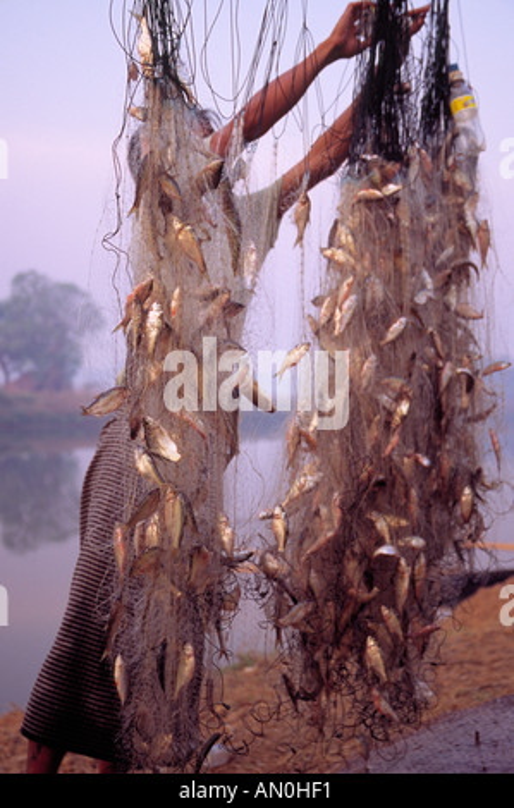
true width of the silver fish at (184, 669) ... 0.03 m.
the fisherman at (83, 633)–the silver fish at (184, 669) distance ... 0.31 m.
